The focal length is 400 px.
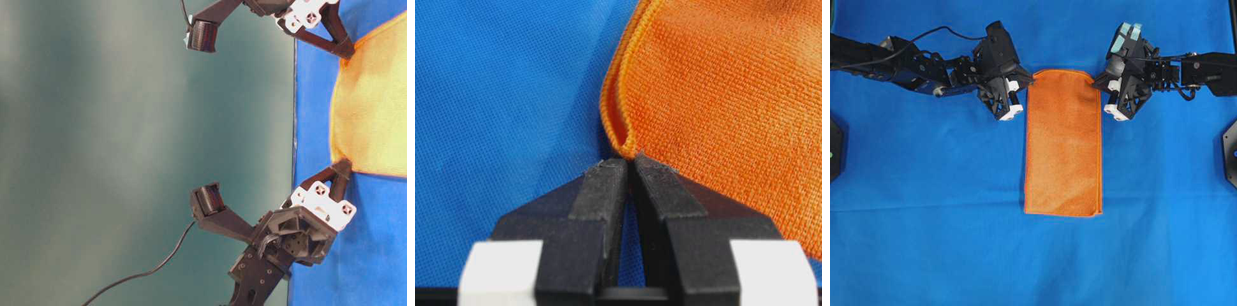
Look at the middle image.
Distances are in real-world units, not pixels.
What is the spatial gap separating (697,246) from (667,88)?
9.8 centimetres

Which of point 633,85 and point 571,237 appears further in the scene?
point 633,85

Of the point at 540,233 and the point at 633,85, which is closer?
the point at 540,233

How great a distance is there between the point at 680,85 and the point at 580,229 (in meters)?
0.094

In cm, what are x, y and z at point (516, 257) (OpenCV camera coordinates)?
(-1.8, 2.0, 7.6)

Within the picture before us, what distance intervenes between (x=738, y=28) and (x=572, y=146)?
3.40 inches

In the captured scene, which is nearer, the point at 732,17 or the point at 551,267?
the point at 551,267

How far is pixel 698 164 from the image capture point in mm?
155

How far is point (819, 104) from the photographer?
0.524ft

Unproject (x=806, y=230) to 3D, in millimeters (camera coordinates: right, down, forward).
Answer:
(71, 29, 146)

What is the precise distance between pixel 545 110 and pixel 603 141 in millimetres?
27

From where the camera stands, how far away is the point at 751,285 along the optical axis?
0.069 meters

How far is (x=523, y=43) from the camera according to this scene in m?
0.173

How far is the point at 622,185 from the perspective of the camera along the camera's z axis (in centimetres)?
13.3

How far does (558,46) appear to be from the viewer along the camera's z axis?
0.568ft

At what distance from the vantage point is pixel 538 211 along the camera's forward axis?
0.312ft

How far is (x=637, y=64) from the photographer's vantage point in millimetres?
170

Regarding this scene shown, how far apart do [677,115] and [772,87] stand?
4.0 cm

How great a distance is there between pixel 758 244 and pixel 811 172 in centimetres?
9.0

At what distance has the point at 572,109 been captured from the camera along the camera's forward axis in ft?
0.548

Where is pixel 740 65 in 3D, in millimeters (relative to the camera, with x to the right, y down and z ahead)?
(53, -35, 166)
